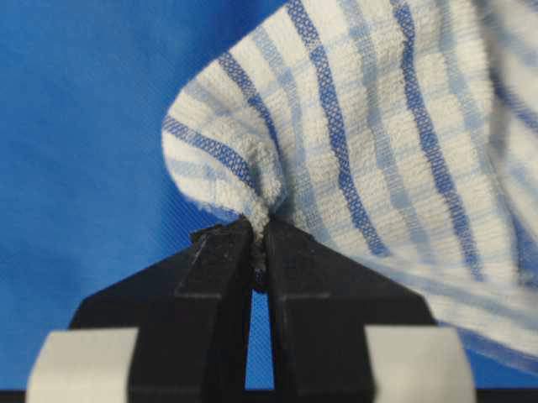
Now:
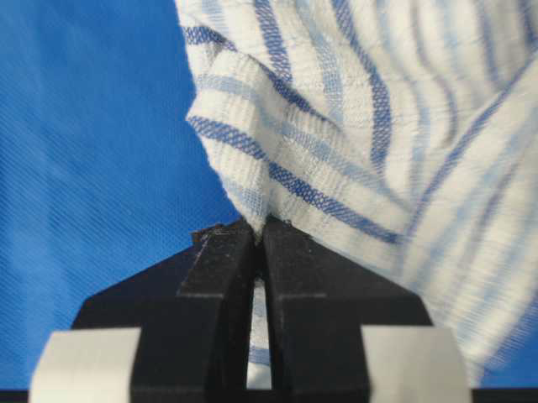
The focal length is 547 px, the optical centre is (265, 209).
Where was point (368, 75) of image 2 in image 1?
out of view
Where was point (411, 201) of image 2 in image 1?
out of view
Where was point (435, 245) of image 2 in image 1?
out of view
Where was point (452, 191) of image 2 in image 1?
out of view
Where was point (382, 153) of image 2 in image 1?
out of view
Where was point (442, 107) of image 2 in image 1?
out of view
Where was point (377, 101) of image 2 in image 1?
out of view
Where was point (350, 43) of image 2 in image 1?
out of view
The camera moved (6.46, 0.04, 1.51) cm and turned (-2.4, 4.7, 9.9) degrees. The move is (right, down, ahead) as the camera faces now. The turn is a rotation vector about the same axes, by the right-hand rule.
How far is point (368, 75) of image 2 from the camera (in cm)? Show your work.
Match in image 1: out of view, so can't triangulate
Depth: about 17.6 cm
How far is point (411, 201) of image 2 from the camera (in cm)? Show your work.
Match in image 1: out of view, so can't triangulate
Depth: about 18.3 cm
